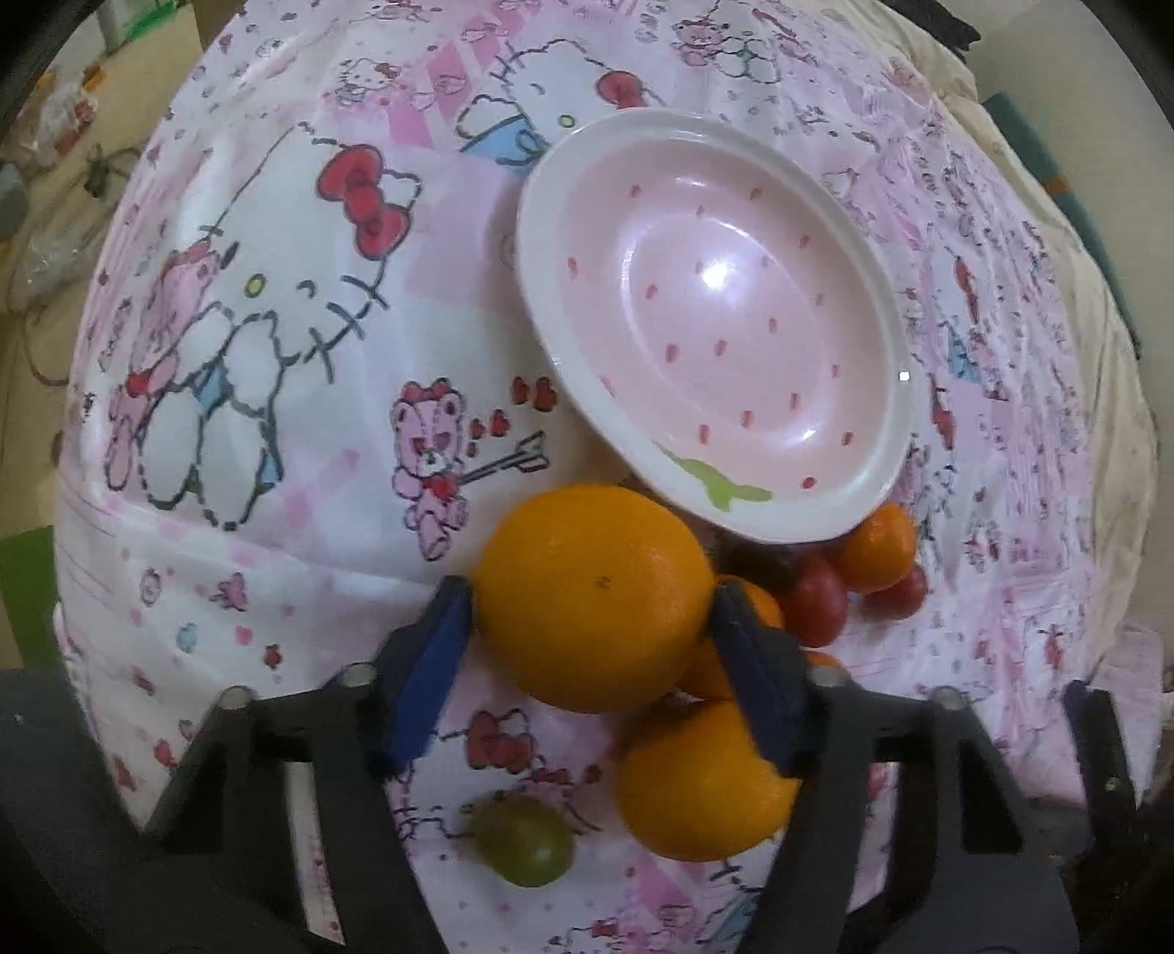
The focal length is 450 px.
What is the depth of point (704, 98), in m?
0.197
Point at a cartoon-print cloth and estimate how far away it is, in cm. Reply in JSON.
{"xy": [315, 398], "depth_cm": 10.5}
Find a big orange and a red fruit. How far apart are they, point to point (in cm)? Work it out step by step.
Big orange: at (593, 588), depth ≈ 9.9 cm
Red fruit: at (817, 597), depth ≈ 15.2 cm
Gap in the image plane ≈ 8.8 cm
Depth gap = 15.2 − 9.9 = 5.3 cm
Distance = √(gap in the image plane² + depth gap²) = √(8.8² + 5.3²) = 10.3 cm
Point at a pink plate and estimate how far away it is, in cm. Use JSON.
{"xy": [715, 316], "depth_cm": 18.0}
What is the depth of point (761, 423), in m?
0.179
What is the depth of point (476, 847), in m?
0.106
